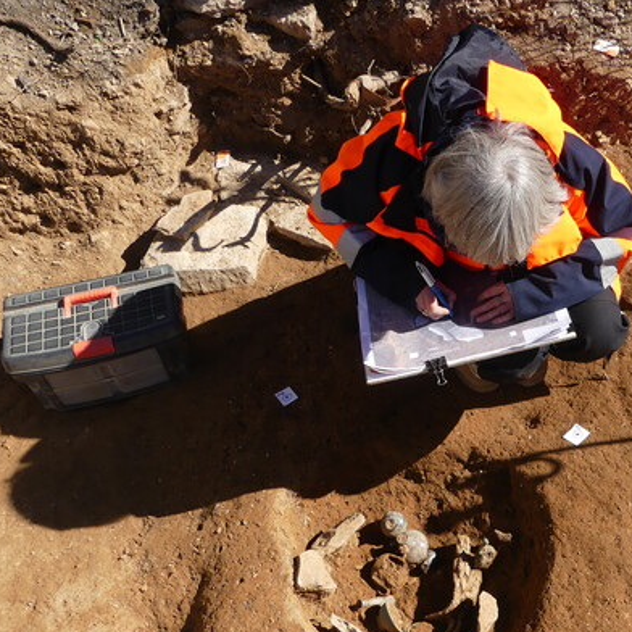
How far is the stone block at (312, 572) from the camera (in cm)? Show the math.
Opposite edges: (315, 549), (315, 593)
Real size ≈ 18.4 cm
Apparent size = 593 − 549 = 44 px
Focal length ≈ 670 px
Distance = focal length × real size ÷ apparent size = 670 × 18.4 ÷ 44 = 280.2 cm
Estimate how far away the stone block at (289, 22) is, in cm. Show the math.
Opposite edges: (264, 21), (319, 17)
Real size ≈ 30.4 cm
Apparent size = √((319 − 264)² + (21 − 17)²) = 55 px
Distance = focal length × real size ÷ apparent size = 670 × 30.4 ÷ 55 = 370.3 cm
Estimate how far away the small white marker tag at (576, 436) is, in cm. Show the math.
Opposite edges: (568, 443), (584, 427)
Real size ≈ 10.2 cm
Apparent size = √((584 − 568)² + (443 − 427)²) = 23 px
Distance = focal length × real size ÷ apparent size = 670 × 10.2 ÷ 23 = 297.1 cm
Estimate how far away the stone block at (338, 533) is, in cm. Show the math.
Opposite edges: (311, 549), (365, 516)
Real size ≈ 28.1 cm
Apparent size = √((365 − 311)² + (549 − 516)²) = 63 px
Distance = focal length × real size ÷ apparent size = 670 × 28.1 ÷ 63 = 298.8 cm
